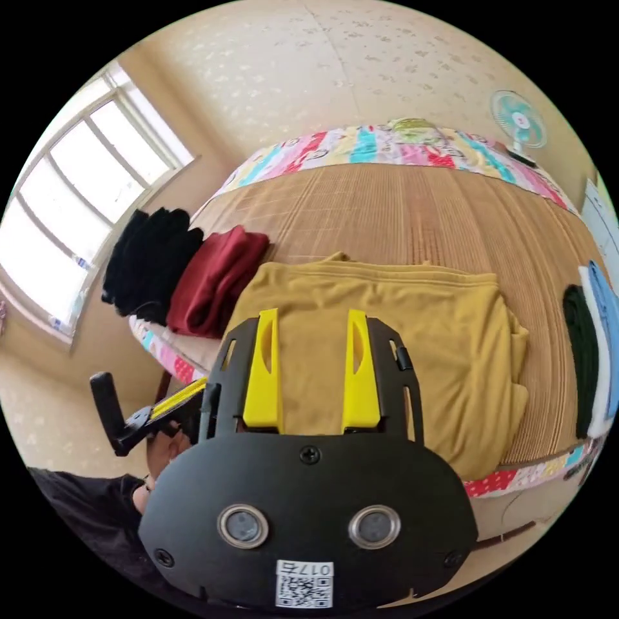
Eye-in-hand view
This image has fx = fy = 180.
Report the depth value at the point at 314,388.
26.1cm

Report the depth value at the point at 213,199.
87.2cm

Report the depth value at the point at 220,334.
36.3cm

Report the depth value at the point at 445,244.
30.1cm

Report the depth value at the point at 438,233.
31.7cm

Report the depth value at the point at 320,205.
47.2cm

